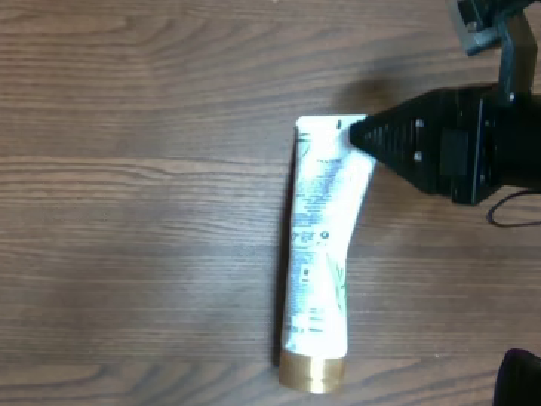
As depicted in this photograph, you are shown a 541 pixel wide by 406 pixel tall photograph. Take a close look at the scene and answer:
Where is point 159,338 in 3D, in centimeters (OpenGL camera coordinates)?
(-8.7, -10.6, -37.0)

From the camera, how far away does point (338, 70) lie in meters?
0.423

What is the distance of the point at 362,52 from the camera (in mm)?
429

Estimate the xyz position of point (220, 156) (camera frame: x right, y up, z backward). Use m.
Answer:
(-0.042, 0.039, -0.397)

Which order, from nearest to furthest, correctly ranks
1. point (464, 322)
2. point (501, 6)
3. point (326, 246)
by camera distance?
point (501, 6) < point (326, 246) < point (464, 322)

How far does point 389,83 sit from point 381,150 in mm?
119

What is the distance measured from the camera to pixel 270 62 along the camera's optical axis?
1.361 feet

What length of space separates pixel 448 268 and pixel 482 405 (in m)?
0.113

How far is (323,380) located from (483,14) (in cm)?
25.4

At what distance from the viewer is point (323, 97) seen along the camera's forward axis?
1.371 feet

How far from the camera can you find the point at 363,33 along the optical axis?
43.2 cm

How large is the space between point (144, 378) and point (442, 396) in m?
0.239

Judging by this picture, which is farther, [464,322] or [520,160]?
[464,322]

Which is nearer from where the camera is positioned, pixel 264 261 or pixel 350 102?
pixel 264 261

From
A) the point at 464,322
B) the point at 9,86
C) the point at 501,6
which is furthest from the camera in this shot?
the point at 464,322

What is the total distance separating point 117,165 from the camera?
1.258ft

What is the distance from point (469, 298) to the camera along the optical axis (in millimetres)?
413

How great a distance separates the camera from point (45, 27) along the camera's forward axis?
0.390 m

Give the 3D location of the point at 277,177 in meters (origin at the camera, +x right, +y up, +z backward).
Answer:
(0.005, 0.021, -0.402)

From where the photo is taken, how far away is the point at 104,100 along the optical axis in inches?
15.31

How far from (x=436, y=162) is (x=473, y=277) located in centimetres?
16.0

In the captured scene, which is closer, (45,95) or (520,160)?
(520,160)
